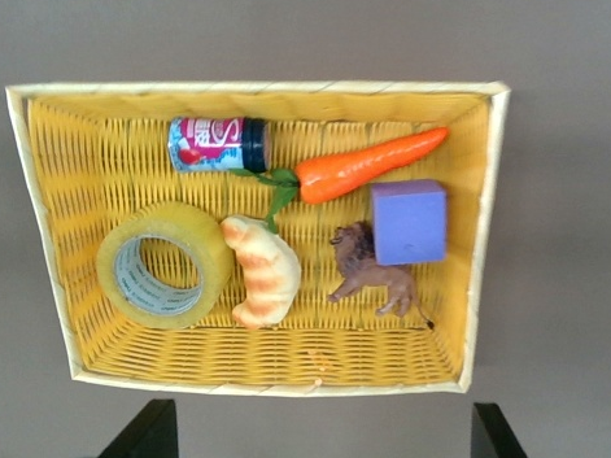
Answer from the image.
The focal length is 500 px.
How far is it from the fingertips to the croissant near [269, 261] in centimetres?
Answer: approximately 30.8 cm
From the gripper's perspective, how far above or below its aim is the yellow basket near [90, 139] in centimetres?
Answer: 10.9 cm up
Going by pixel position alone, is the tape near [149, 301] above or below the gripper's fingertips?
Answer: above
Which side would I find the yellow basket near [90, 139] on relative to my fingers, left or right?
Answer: left
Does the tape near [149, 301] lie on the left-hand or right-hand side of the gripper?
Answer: left
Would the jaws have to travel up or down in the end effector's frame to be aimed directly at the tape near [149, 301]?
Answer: down
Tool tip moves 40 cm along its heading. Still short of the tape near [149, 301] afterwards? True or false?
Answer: false
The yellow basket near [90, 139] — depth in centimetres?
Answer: approximately 45.4 cm
